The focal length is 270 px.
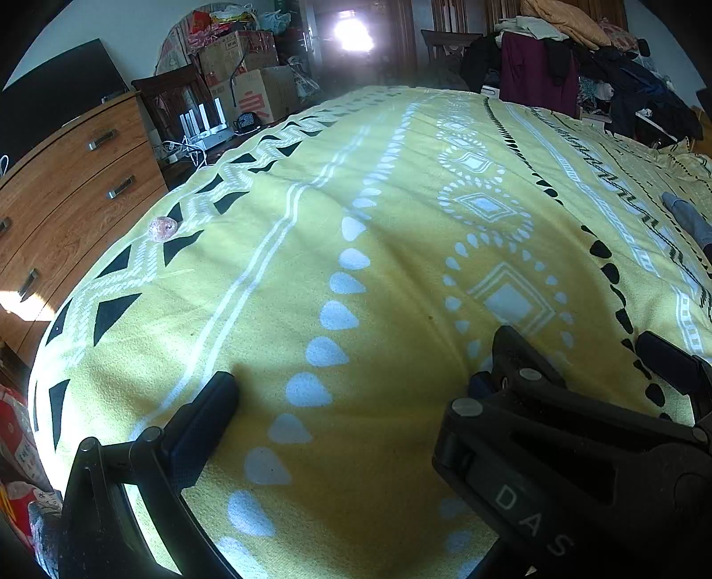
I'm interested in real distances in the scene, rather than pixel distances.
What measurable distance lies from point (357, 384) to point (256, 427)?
4.5 cm

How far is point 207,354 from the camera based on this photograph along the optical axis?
0.122 metres

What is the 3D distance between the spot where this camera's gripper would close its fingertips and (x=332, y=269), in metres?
0.054

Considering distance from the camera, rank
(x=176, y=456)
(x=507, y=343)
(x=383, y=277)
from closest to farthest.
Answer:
(x=176, y=456)
(x=507, y=343)
(x=383, y=277)

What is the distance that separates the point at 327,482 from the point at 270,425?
32mm

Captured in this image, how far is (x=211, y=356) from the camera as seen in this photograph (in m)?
0.120

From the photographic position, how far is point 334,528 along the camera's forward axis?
0.071 m

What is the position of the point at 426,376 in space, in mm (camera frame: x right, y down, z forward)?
(31, 31, 109)

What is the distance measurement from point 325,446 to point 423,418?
0.129 ft

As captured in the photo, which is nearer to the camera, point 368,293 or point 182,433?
point 182,433

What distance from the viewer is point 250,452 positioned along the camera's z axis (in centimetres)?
9.1

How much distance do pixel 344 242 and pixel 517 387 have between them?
4.60 inches

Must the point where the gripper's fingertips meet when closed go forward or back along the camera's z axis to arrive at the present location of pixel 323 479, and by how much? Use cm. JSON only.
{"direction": "back", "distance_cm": 4.7}

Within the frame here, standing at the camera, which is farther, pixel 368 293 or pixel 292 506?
pixel 368 293

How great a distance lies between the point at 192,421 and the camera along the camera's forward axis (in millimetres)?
77

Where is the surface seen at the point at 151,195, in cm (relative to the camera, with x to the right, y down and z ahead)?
(-67.9, -35.9, 71.4)

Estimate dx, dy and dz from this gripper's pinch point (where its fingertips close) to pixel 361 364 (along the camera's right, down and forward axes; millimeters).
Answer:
(5, -8, -17)

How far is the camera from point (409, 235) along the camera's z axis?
6.15 inches

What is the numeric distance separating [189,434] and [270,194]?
19.2 cm

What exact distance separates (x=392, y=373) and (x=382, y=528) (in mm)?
63

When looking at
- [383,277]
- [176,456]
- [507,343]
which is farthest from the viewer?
[383,277]

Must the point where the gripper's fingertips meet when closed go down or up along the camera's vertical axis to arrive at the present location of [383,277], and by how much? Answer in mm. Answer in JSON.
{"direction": "up", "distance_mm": 46}

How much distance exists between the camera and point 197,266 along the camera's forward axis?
0.169m

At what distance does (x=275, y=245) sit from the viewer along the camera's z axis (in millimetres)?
173

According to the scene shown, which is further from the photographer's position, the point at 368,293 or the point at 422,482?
the point at 368,293

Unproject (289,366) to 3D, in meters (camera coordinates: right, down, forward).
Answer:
(-0.027, 0.029, 0.116)

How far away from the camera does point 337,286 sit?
0.137m
